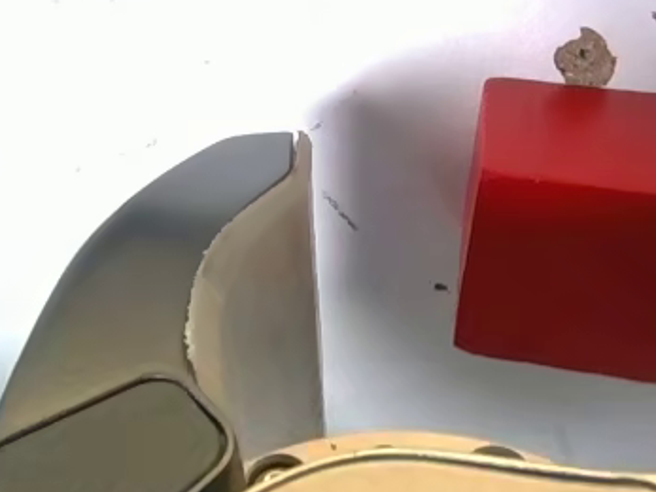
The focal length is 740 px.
> Identify the one closer to the camera: the surface at (346,258) or the small matte red cube at (590,229). Return JSON.
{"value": "small matte red cube at (590,229)"}
> Is it the case that the surface at (180,67) is closer to the camera than the surface at (528,222)? Return JSON.
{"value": false}
> Give the depth of the surface at (501,93) relative to the camera. (in cm) Return JSON.
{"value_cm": 14.3}
